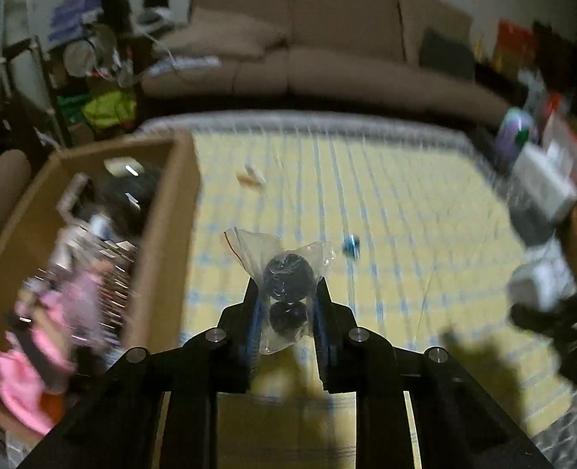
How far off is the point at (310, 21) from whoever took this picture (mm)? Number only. 1088
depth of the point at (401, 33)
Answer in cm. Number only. 110.0
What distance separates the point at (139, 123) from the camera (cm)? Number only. 103.7
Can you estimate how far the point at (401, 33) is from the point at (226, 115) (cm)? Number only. 133.4
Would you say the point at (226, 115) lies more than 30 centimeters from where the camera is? yes
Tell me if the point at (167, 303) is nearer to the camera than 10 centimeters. no
